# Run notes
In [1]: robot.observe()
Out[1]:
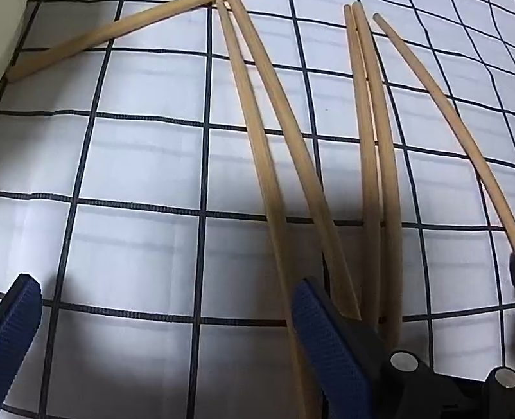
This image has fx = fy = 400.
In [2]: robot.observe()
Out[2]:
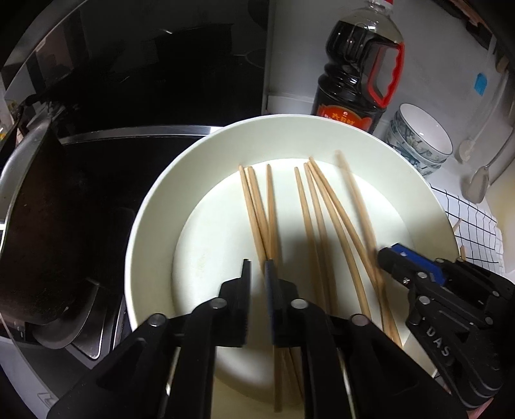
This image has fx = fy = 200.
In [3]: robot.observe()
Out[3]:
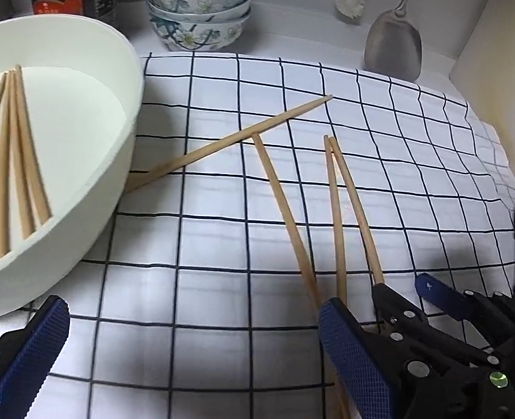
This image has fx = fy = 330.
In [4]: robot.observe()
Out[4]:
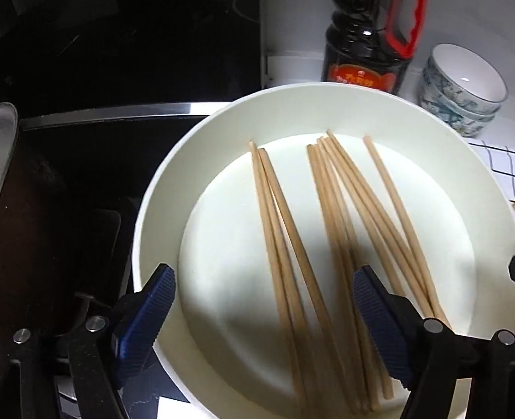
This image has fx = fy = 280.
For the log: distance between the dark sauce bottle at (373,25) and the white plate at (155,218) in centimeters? 25.5
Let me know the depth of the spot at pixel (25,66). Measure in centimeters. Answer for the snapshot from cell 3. 24.7
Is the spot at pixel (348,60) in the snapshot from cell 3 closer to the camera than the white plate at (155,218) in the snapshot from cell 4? no
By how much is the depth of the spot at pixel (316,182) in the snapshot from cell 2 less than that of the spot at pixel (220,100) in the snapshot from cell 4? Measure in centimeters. 11.3
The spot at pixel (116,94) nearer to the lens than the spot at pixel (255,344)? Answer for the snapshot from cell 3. no
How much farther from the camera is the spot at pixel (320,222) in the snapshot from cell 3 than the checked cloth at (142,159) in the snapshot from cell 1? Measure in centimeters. 10.4
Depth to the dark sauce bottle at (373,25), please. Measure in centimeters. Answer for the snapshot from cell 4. 20.8
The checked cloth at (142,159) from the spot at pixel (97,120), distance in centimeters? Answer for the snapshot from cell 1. 2.6
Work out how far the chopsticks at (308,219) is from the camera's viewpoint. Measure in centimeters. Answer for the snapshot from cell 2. 19.0
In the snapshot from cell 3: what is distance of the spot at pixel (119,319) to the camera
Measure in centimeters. 17.6
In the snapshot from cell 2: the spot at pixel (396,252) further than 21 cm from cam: no
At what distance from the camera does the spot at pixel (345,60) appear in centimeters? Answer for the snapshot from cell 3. 42.3
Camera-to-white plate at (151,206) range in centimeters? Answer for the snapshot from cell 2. 13.0
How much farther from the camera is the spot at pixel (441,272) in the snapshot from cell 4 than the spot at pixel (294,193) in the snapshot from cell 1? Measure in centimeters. 4.5
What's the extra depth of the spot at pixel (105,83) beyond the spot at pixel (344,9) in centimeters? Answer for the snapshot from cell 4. 10.4
